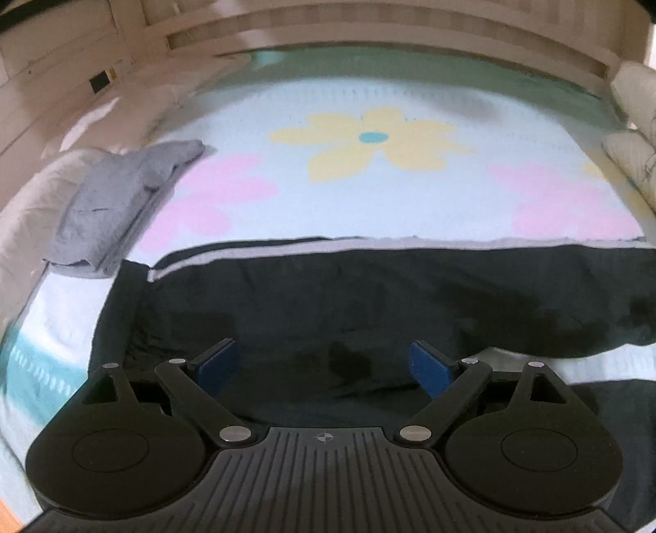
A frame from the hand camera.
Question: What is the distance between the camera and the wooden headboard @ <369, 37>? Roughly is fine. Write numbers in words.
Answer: Six hundred ninety-six millimetres

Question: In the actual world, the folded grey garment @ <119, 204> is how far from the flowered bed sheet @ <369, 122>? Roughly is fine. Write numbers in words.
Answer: Four hundred twenty millimetres

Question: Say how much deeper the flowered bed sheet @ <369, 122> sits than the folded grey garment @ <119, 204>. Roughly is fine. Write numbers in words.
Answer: One hundred thirty-one millimetres

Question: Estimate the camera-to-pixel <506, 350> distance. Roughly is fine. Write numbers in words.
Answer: Two hundred nineteen millimetres

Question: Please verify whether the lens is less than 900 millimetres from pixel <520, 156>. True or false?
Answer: True

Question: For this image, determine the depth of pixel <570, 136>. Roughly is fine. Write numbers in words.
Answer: Four hundred fifty-eight millimetres

